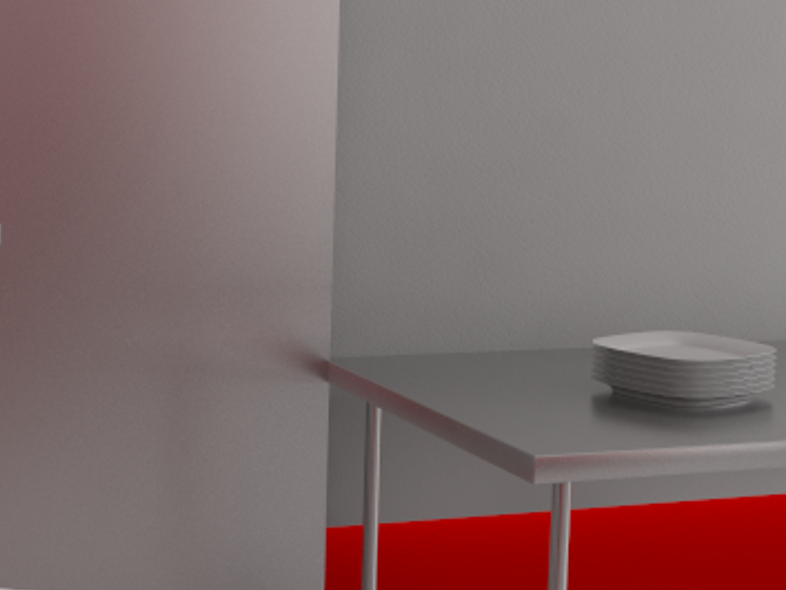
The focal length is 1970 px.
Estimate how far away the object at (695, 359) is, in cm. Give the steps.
Edges: (594, 354), (775, 361)
Real size ≈ 25.7 cm
Size in pixels = √((775 − 594)² + (361 − 354)²) = 181 px
Distance = focal length × real size / size in pixels = 1970 × 25.7 / 181 = 279.7 cm
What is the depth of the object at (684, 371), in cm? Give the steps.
Edges: (593, 367), (774, 367)
Real size ≈ 25.7 cm
Size in pixels = 774 − 593 = 181 px
Distance = focal length × real size / size in pixels = 1970 × 25.7 / 181 = 279.7 cm
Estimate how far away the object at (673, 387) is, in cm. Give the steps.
Edges: (604, 384), (774, 383)
Real size ≈ 24.3 cm
Size in pixels = √((774 − 604)² + (384 − 383)²) = 170 px
Distance = focal length × real size / size in pixels = 1970 × 24.3 / 170 = 281.6 cm
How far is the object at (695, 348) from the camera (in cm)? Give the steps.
Edges: (593, 341), (775, 352)
Real size ≈ 25.9 cm
Size in pixels = √((775 − 593)² + (352 − 341)²) = 182 px
Distance = focal length × real size / size in pixels = 1970 × 25.9 / 182 = 280.3 cm
